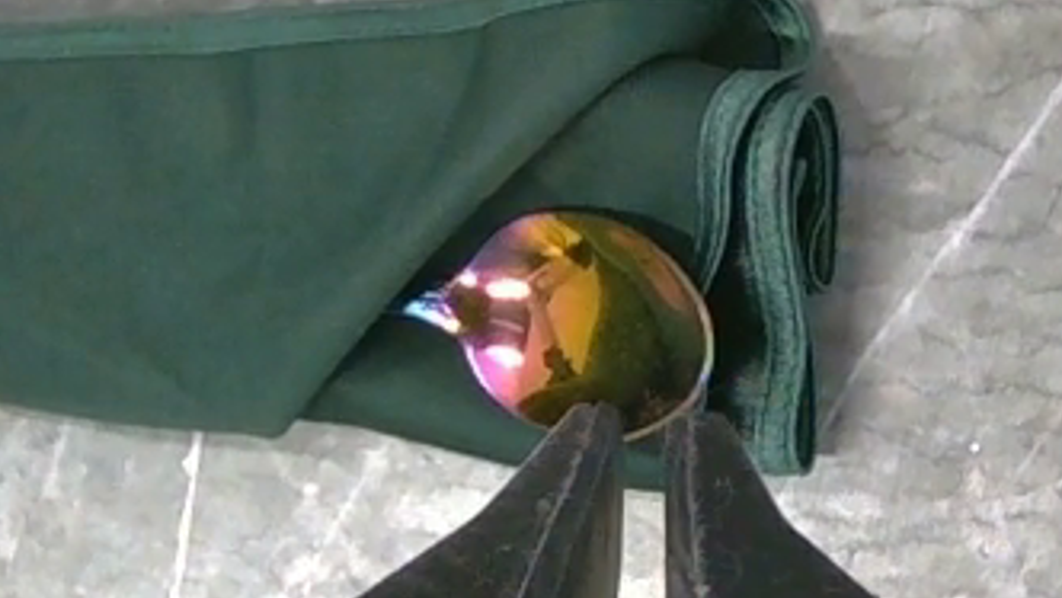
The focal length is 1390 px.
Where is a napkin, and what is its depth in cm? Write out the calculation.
Location: (187, 212)
Opposite edges: (299, 420), (318, 2)
Size in the image = √((318 - 299)² + (420 - 2)²) = 418 px
Physical size ≈ 8.5 cm
Distance = focal length × physical size / size in the image = 1390 × 8.5 / 418 = 28.3 cm
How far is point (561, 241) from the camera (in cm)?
25.2
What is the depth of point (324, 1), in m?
0.301
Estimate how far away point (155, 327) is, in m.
0.297
